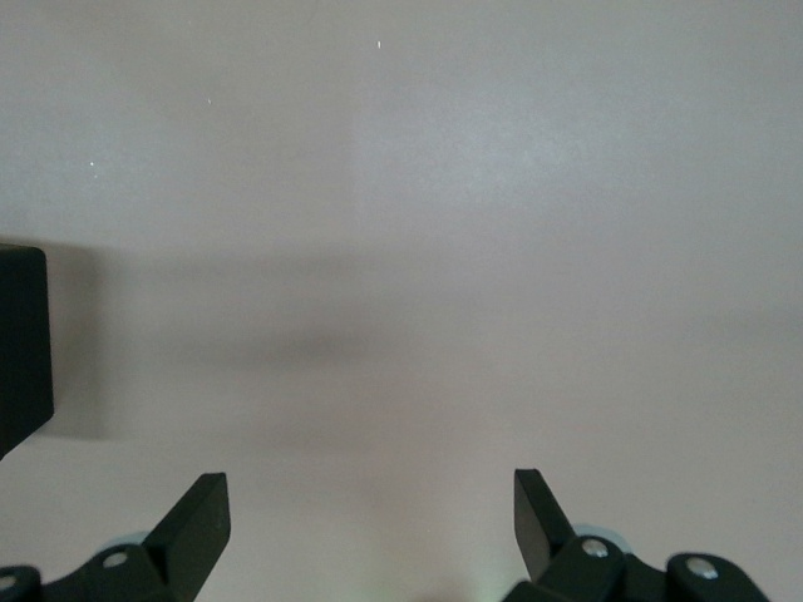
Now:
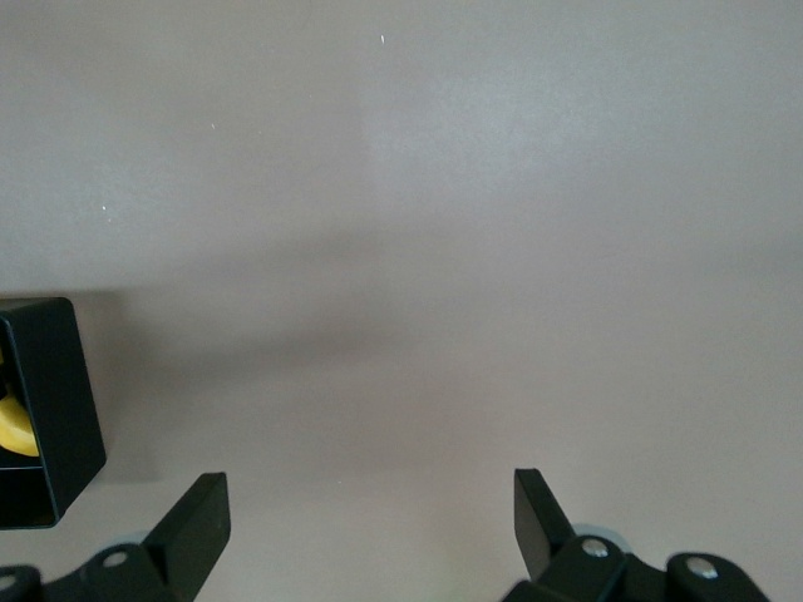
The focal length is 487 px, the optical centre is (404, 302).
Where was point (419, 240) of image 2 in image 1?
[390, 235]
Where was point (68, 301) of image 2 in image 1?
[41, 252]
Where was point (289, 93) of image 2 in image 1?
[285, 81]
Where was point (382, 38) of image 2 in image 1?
[378, 43]
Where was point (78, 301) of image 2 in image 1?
[51, 253]
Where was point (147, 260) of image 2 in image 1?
[126, 220]
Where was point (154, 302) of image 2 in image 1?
[127, 263]
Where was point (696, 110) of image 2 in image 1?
[655, 150]
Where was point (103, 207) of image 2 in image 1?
[90, 164]
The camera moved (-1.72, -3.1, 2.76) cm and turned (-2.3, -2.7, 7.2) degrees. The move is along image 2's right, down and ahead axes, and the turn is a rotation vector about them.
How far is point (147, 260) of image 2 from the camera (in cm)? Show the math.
Match in image 1: (126, 220)
Lens distortion: small
With the camera's turn undone = (126, 220) rotated by (2.3, 2.7, -7.2) degrees = (145, 236)
Parallax in y = 236 - 260 = -24 px
Pixels from centre = 236 - 302 = -66 px
Depth = (focal length · move down - pixels from centre · move ahead) / parallax = (487 · (-3.1) - (-66) · 2.76) / (-24) = (-1509.7 - (-182.16)) / (-24) = -1327.54 / (-24) = 55.3 cm
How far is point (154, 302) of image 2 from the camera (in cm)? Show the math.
Match in image 1: (127, 263)
Lens distortion: small
With the camera's turn undone = (127, 263) rotated by (2.3, 2.7, -7.2) degrees = (152, 277)
Parallax in y = 277 - 302 = -25 px
Pixels from centre = 277 - 302 = -25 px
Depth = (focal length · move down - pixels from centre · move ahead) / parallax = (487 · (-3.1) - (-25) · 2.76) / (-25) = (-1509.7 - (-69)) / (-25) = -1440.7 / (-25) = 57.6 cm
